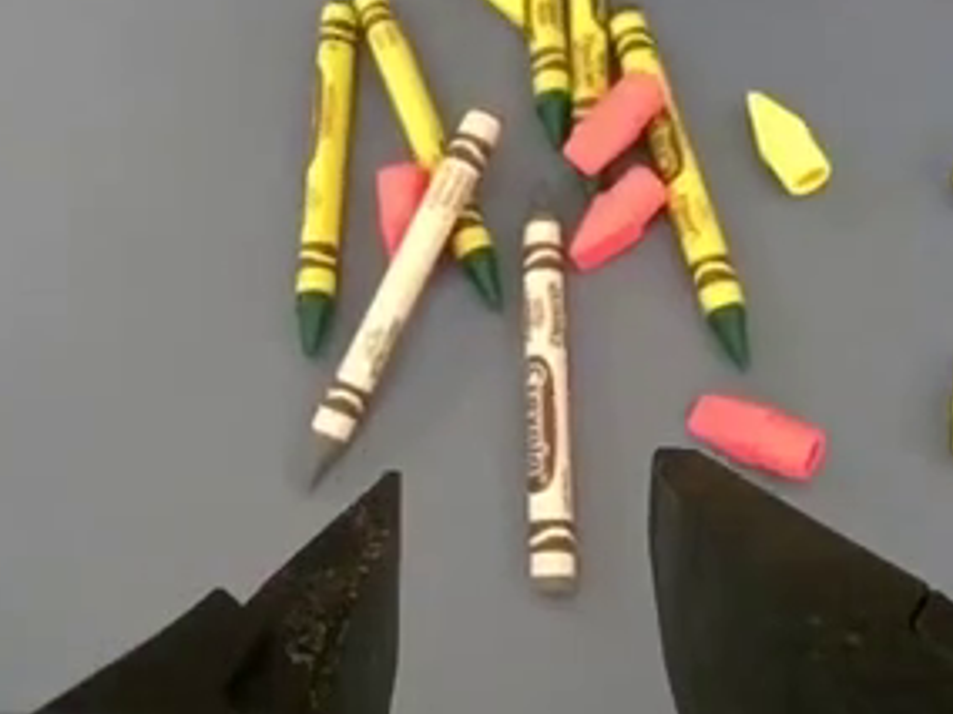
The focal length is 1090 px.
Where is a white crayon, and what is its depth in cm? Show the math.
Location: (541, 400)
Edge pixels: (542, 219), (554, 591)
Span in pixels = sqrt((554 - 542)^2 + (591 - 219)^2) = 372 px
True span ≈ 7.9 cm
Depth = focal length * true span / span in pixels = 1090 * 7.9 / 372 = 23.1 cm
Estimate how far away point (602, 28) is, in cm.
25.5
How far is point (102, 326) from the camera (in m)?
0.252
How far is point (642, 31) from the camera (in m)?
0.254
